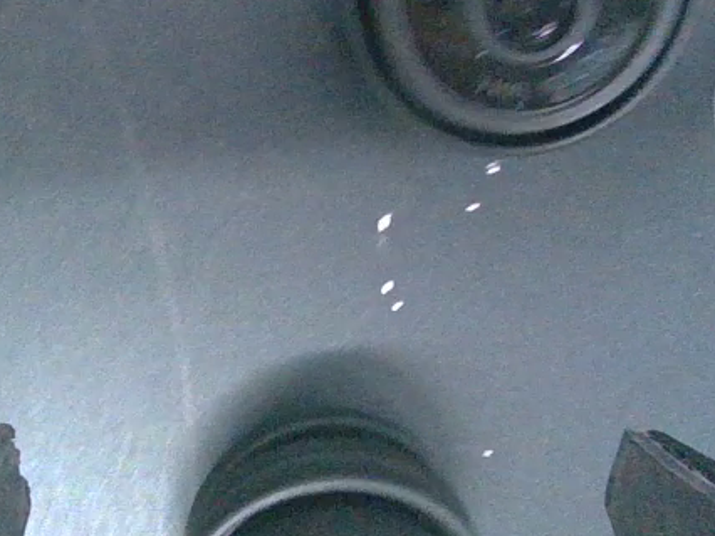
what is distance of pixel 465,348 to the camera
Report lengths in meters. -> I'd estimate 0.22 metres.
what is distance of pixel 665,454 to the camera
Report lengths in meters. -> I'd estimate 0.09 metres.
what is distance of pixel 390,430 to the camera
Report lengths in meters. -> I'd estimate 0.21 metres.
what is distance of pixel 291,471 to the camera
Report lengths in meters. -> I'd estimate 0.18 metres.
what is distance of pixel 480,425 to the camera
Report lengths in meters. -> I'd estimate 0.23 metres.
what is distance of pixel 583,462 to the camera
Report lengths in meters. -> I'd estimate 0.24 metres.
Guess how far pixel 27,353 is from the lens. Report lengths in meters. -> Looks like 0.19 metres.
